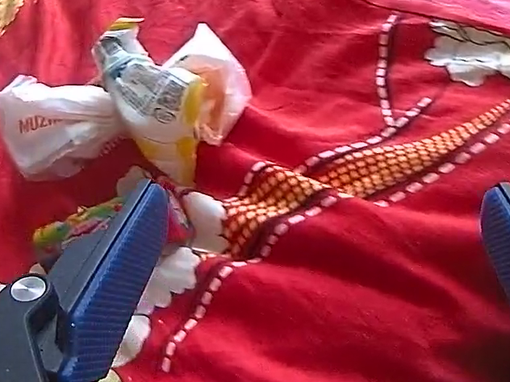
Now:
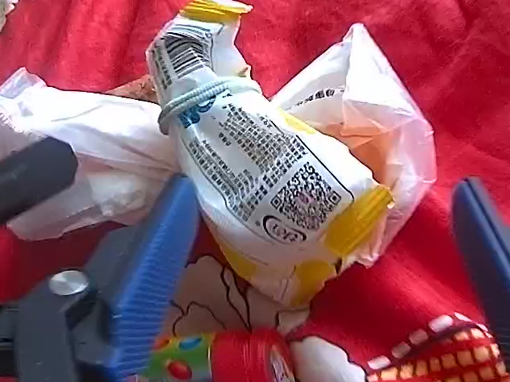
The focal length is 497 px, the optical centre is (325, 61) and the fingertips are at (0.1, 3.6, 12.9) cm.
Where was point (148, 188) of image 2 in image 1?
[100, 126]
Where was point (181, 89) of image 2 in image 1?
[110, 61]
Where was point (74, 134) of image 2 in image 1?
[54, 102]
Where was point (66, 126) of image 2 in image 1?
[48, 98]
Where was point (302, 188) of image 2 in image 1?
[168, 90]
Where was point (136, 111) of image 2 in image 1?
[90, 90]
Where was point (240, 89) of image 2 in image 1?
[141, 59]
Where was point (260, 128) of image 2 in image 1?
[149, 72]
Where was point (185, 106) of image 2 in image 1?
[113, 69]
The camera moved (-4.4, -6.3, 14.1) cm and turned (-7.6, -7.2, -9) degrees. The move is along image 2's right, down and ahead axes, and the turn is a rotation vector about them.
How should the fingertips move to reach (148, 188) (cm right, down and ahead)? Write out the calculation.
Match in image 1: (100, 126)
Lens distortion: significant, but it mostly cancels in the depth
Corrected for the turn = (100, 126) rotated by (7.6, 7.2, 9) degrees = (170, 29)
Shift in y = 29 - 188 = -159 px
Pixels from centre = 29 - 61 = -32 px
Depth = (focal length * move down - pixels from centre * move ahead) / shift = (497 * (-6.3) - (-32) * 14.1) / (-159) = (-3131.1 - (-451.2)) / (-159) = -2679.9 / (-159) = 16.9 cm
Right of the camera: about -6.5 cm
Down from the camera: about 4.7 cm
From the fingertips = (right, down, depth) - fingertips = (-6.5, 4.7, 16.9) - (0.1, 3.6, 12.9) = (-6.6, 1.1, 4.0) cm
Between the fingers? no
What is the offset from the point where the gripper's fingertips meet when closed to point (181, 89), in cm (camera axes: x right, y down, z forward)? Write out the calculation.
Match in image 1: (110, 61)
Lens distortion: significant, but it mostly cancels in the depth
Corrected for the turn = (110, 61) rotated by (7.6, 7.2, 9) degrees = (186, -32)
Shift in y = -32 - 89 = -121 px
Pixels from centre = -32 - 61 = -93 px
Depth = (focal length * move down - pixels from centre * move ahead) / shift = (497 * (-6.3) - (-93) * 14.1) / (-121) = (-3131.1 - (-1311.3)) / (-121) = -1819.8 / (-121) = 15.0 cm
Right of the camera: about -4.5 cm
Down from the camera: about 0.9 cm
From the fingertips = (right, down, depth) - fingertips = (-4.5, 0.9, 15.0) - (0.1, 3.6, 12.9) = (-4.6, -2.7, 2.1) cm
Between the fingers? no
